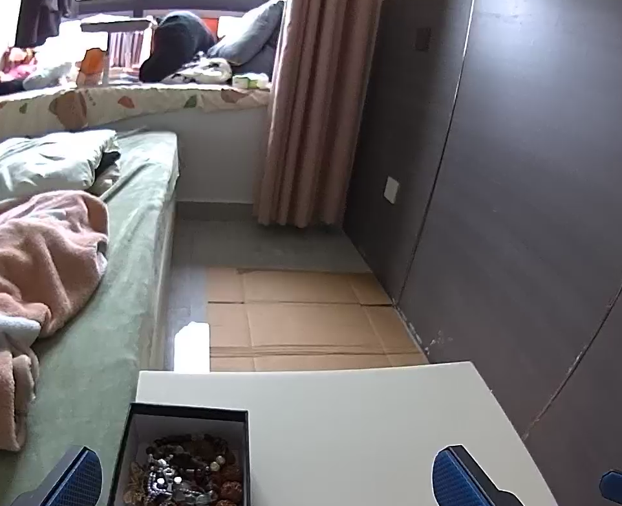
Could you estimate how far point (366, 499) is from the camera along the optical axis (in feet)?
1.022

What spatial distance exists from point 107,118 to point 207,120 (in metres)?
0.444

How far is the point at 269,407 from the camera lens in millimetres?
395

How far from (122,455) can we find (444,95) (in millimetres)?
1290

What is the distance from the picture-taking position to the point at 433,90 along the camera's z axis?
4.082 feet

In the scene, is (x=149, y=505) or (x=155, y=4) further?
(x=155, y=4)

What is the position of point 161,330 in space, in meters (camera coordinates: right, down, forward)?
(-0.334, 0.168, 0.833)

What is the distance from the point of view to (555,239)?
2.506 ft

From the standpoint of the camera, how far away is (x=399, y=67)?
1.457 metres

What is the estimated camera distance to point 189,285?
1364 mm

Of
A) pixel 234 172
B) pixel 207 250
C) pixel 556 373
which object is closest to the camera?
pixel 556 373

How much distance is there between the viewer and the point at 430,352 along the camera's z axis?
1.202 m

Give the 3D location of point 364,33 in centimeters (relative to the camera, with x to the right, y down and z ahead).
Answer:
(25.2, -95.6, 152.4)

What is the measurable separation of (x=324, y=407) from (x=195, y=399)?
13.9 cm

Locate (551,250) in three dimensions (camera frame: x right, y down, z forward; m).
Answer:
(0.534, -0.031, 0.771)

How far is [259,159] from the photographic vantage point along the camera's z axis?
1.812 meters

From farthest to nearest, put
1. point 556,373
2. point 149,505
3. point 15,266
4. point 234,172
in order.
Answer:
point 234,172
point 556,373
point 15,266
point 149,505

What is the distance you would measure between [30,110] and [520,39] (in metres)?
1.858

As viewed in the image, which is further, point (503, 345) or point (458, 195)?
point (458, 195)

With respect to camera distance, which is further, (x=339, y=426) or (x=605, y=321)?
(x=605, y=321)

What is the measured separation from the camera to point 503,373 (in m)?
0.876

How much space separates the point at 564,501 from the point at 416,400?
55.3cm

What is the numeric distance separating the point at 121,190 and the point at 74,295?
1.685 ft
